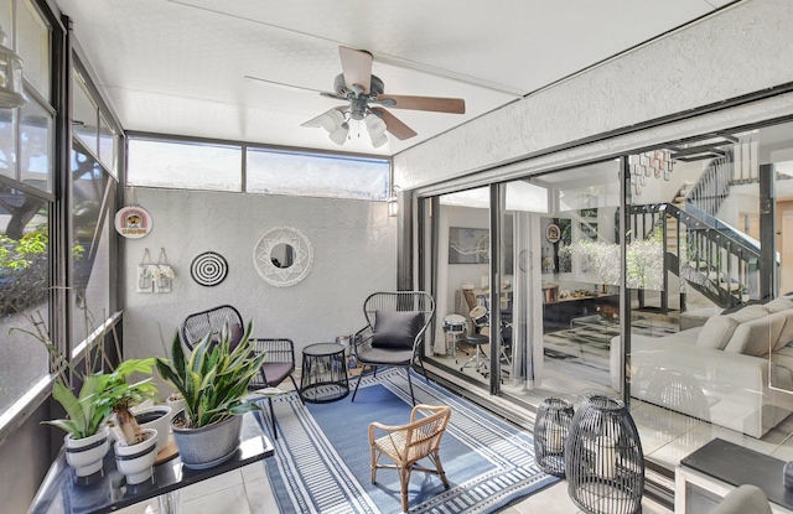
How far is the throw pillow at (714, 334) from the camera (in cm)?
194.1
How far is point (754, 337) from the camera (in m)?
1.795
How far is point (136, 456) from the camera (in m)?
1.208
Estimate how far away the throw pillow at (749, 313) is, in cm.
181.4
